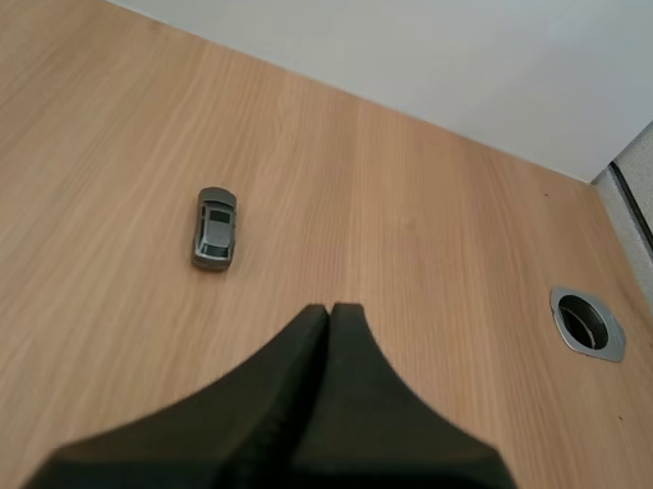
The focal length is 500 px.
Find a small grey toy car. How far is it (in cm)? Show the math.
Pixel: (214, 240)
Edge pixels: (197, 226), (234, 231)
Size in the image = sqrt((234 - 197)^2 + (231 - 226)^2) = 37 px
Physical size ≈ 2.4 cm
Distance = focal length * physical size / size in the image = 500 * 2.4 / 37 = 32.4 cm
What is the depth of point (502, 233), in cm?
49.9
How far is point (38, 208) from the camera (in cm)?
30.8
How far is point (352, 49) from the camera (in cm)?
51.0
